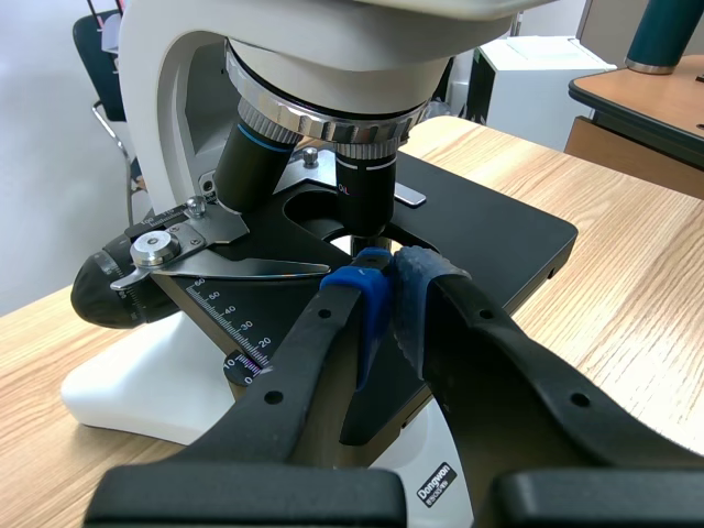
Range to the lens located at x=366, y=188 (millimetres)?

~153 millimetres.

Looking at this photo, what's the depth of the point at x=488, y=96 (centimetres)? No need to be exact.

~165 centimetres.

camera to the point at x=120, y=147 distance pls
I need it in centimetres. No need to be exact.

~106 centimetres.

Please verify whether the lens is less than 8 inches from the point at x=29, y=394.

No.

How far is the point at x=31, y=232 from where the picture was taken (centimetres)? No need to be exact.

~118 centimetres.

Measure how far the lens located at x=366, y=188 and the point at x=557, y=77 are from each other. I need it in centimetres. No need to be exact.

~172 centimetres.

